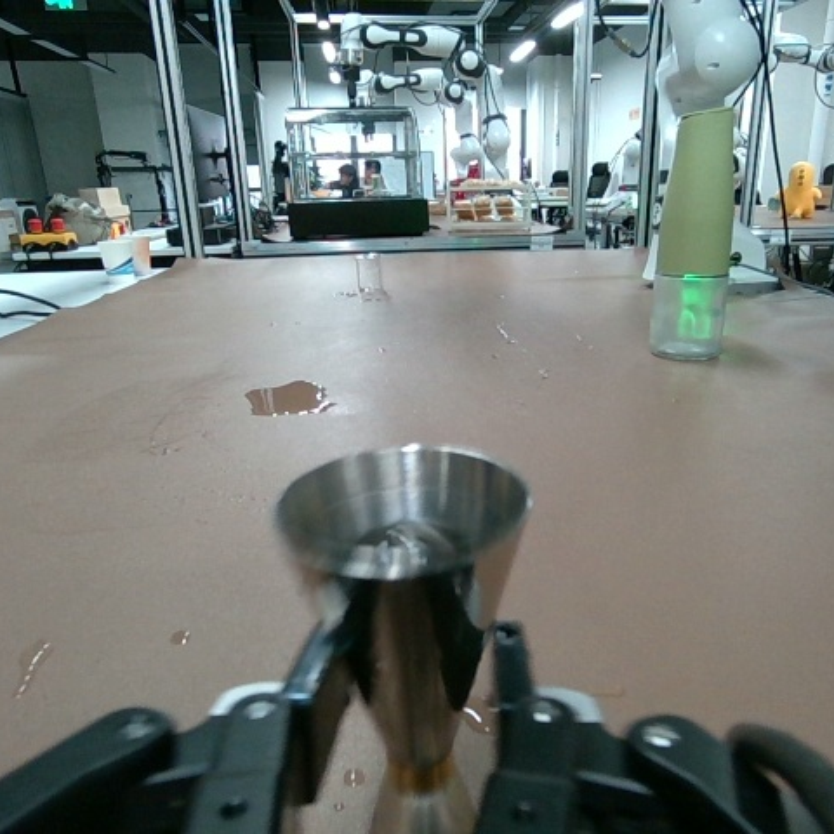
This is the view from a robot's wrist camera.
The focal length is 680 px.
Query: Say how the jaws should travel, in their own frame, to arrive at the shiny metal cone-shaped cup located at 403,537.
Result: 0.001 meters to the left, then 0.042 meters up, then 0.025 meters back
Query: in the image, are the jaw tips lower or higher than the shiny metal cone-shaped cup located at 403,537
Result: lower
